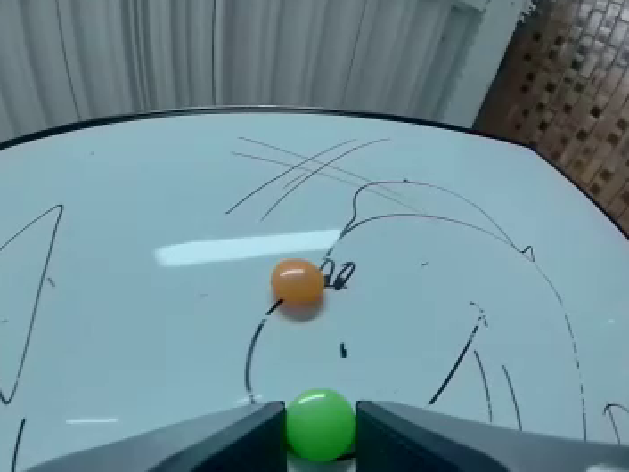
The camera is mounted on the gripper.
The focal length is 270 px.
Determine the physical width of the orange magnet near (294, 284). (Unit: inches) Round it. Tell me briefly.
Width-wise, the orange magnet near (294, 284) comes in at 1 in.

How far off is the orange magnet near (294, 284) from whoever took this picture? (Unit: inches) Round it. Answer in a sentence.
The orange magnet near (294, 284) lies at roughly 6 in from the camera.

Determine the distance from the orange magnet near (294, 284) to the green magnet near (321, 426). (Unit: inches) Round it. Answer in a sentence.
The straight-line distance between the orange magnet near (294, 284) and the green magnet near (321, 426) is 3 in.

